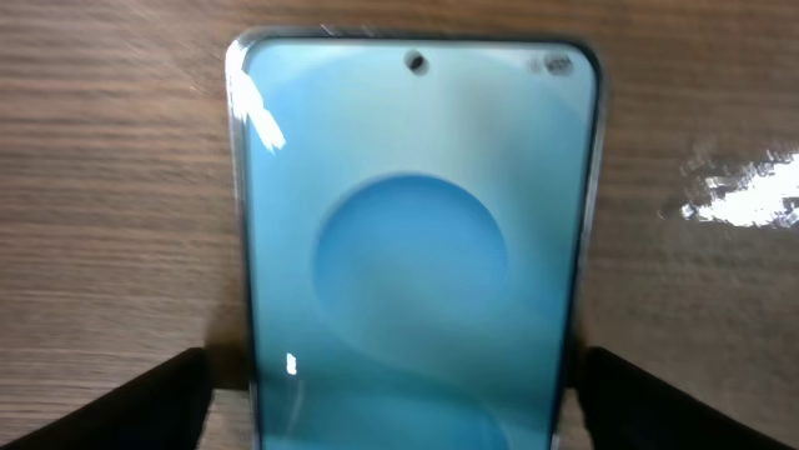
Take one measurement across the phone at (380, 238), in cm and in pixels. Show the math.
True span ≈ 7.4 cm
Endpoints: (242, 238), (586, 238)
Span in pixels = 586 - 242 = 344 px
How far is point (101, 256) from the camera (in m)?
0.09
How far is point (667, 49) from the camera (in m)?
0.08
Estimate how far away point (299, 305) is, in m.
0.09
